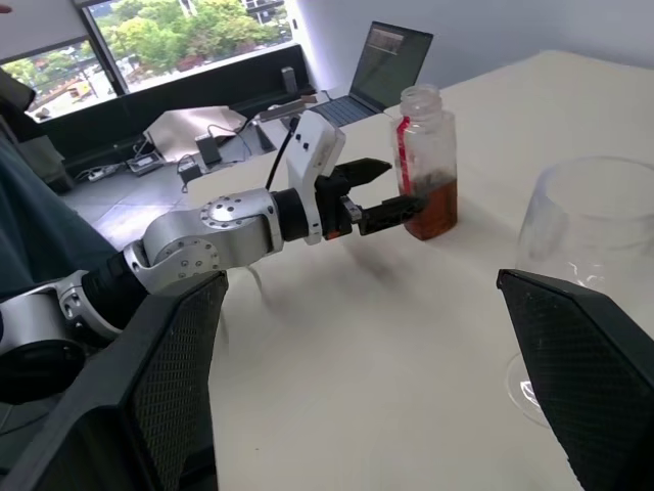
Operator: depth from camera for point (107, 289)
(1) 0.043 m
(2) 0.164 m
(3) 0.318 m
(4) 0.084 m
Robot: 3
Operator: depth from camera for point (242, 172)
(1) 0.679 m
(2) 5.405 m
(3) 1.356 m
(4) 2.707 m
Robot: 1
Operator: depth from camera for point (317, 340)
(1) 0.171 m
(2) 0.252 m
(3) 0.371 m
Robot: 3
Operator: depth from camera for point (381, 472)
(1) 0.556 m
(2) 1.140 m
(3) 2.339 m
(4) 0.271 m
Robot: 4
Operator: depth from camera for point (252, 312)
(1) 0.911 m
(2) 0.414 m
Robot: 2
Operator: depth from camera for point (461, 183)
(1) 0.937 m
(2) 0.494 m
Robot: 2
